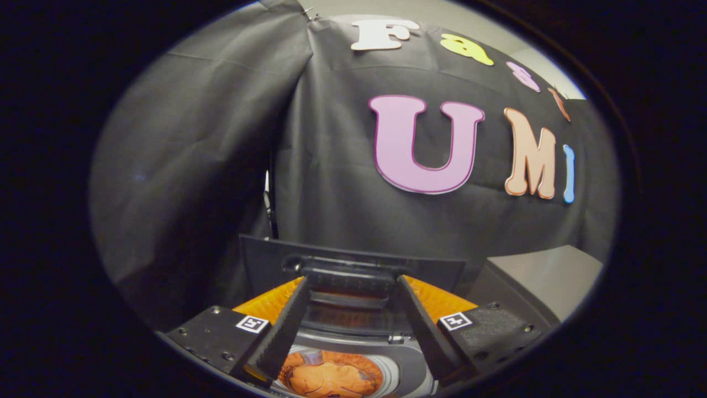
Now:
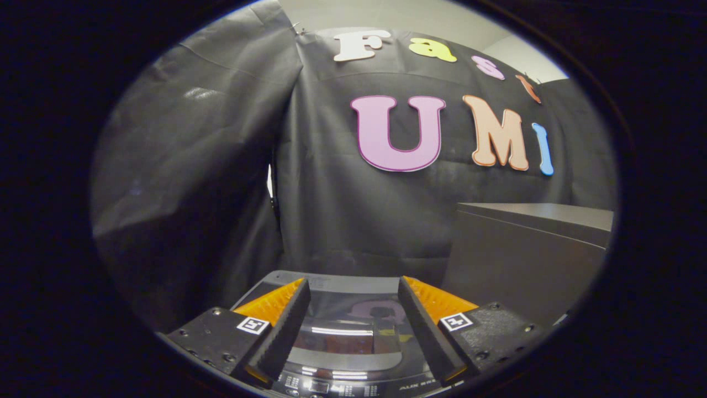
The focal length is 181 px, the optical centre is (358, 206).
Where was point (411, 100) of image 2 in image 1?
[444, 106]
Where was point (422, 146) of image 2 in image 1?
[451, 164]
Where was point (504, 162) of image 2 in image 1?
[533, 190]
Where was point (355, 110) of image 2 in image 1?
[375, 111]
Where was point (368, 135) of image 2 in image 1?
[388, 145]
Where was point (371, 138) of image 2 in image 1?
[391, 149]
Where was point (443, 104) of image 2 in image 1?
[481, 115]
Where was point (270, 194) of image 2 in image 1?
[267, 209]
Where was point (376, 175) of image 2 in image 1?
[393, 195]
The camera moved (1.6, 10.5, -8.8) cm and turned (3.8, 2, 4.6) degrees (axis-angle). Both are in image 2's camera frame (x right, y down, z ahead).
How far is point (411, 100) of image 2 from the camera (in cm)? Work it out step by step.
Match in image 1: (444, 106)
Lens distortion: too large to triangulate
Depth ≈ 48.3 cm
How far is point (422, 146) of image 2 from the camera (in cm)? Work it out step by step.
Match in image 1: (451, 164)
Lens distortion: too large to triangulate
Depth ≈ 52.2 cm
